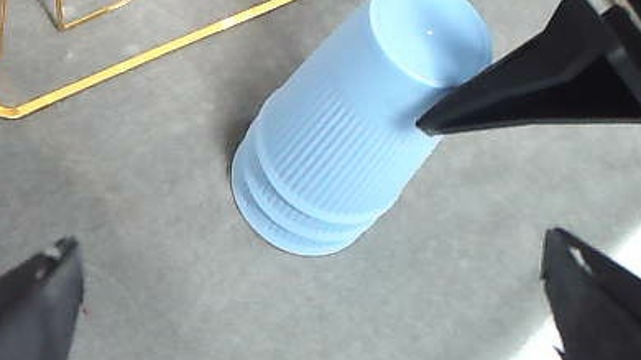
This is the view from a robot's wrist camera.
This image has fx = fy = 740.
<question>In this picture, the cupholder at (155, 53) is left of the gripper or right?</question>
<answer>Should be left.</answer>
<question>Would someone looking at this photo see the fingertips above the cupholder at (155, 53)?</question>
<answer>No.</answer>
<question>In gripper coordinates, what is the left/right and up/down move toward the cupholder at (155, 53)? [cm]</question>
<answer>Go 9.5cm to the left and 7.0cm down.</answer>
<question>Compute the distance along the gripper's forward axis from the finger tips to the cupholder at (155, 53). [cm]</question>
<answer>31.3cm along the approach axis.</answer>
